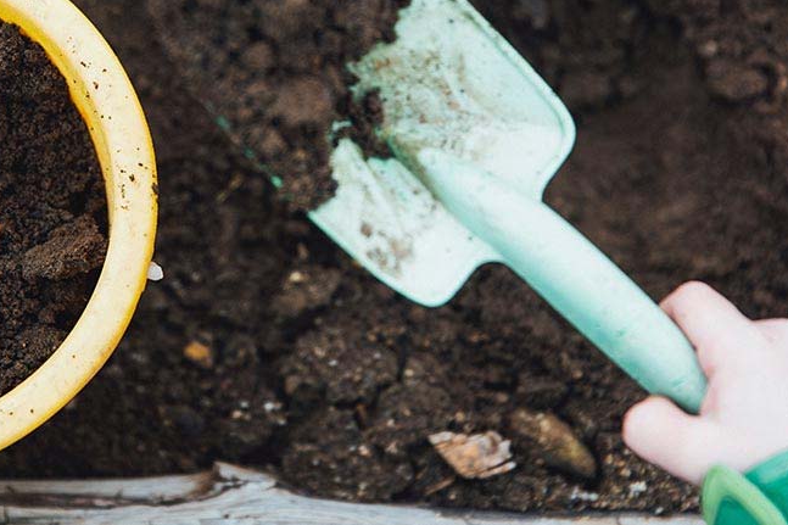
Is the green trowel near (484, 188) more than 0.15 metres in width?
no
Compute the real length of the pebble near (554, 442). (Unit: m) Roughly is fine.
0.03
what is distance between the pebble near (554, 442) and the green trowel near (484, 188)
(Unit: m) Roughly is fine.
0.09
